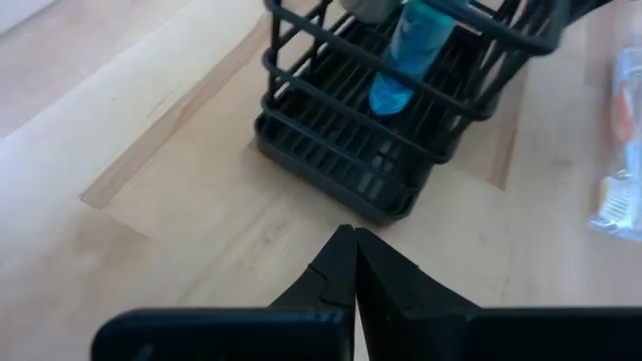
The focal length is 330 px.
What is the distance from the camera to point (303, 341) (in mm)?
35

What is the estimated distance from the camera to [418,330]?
0.052 metres

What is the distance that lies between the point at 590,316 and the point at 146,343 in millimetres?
48

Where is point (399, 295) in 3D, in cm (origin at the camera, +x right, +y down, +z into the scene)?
(1.5, 2.2, 6.3)

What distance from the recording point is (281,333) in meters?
0.035

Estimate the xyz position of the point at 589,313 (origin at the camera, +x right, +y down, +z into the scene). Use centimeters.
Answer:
(2.9, 1.4, 3.5)

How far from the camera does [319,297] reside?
61 millimetres

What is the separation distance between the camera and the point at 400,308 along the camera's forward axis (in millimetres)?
59

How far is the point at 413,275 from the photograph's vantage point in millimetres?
71

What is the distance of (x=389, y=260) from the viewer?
7.9 cm

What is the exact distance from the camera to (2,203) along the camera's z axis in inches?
6.04

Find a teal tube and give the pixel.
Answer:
(413, 55)
